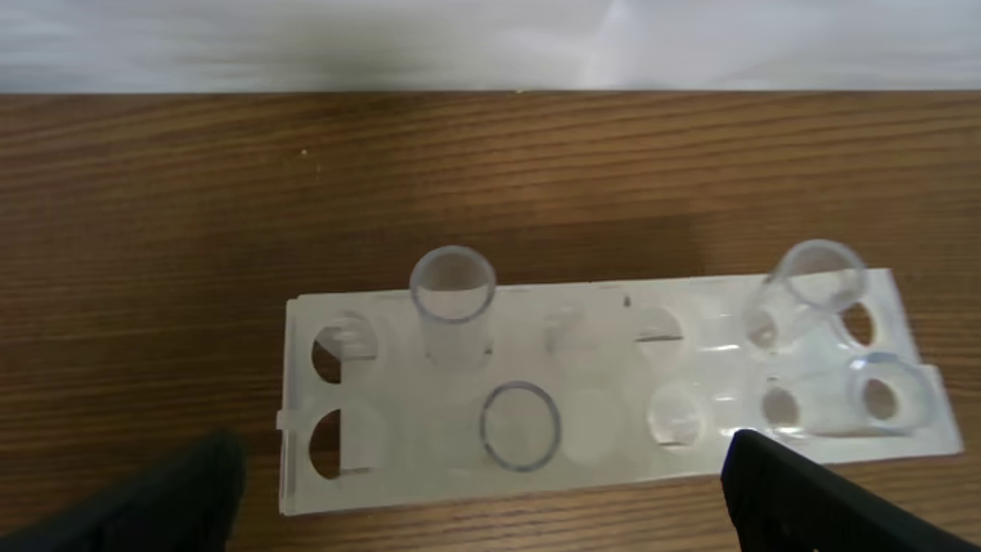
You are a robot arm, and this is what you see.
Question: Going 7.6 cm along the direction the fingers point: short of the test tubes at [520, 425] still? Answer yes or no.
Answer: No.

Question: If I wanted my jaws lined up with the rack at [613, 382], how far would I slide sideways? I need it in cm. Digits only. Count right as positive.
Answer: +3.4

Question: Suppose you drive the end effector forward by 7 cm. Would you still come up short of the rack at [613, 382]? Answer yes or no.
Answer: No.

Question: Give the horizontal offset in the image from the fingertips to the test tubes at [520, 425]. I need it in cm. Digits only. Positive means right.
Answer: +0.9

